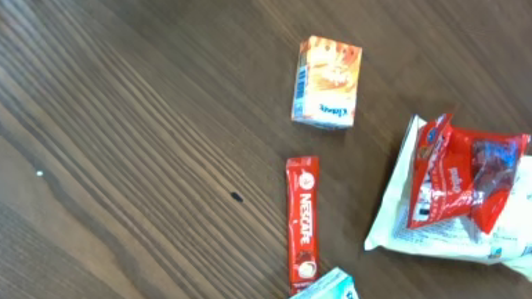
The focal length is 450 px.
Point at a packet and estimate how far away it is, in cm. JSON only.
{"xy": [328, 69], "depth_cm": 39.8}
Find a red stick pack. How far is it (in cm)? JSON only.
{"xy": [303, 166], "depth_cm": 41.3}
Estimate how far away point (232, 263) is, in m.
0.41
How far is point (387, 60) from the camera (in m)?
0.45
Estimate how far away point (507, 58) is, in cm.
49.2
